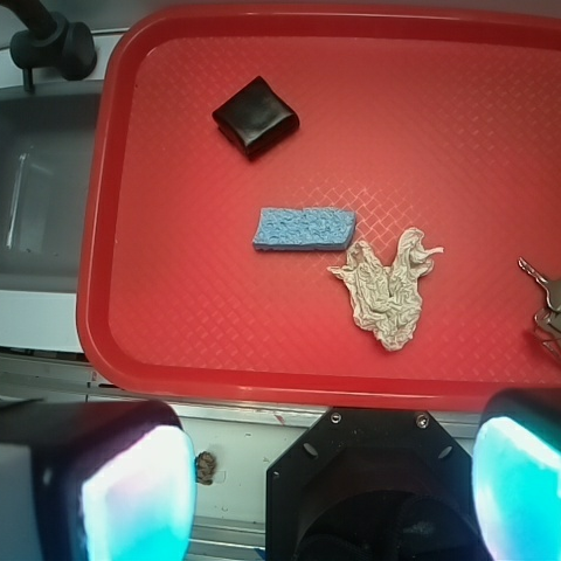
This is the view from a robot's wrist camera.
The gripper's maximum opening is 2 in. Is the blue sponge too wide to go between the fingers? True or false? false
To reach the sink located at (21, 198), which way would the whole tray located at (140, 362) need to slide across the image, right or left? left
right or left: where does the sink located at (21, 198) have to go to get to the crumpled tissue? right
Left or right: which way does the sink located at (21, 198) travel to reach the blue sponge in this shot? right
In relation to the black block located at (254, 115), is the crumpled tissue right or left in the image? right
